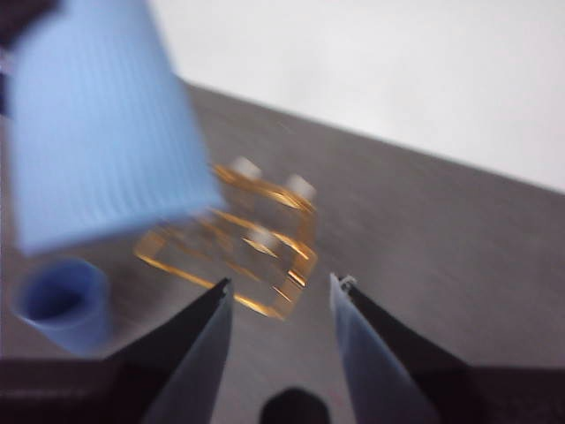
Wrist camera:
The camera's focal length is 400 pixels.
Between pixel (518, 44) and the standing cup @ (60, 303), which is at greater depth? pixel (518, 44)
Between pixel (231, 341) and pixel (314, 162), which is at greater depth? pixel (314, 162)
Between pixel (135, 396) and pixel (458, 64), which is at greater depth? pixel (458, 64)
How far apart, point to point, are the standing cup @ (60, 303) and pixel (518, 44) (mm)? 743
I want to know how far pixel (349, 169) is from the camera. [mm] 748
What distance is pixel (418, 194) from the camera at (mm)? 716
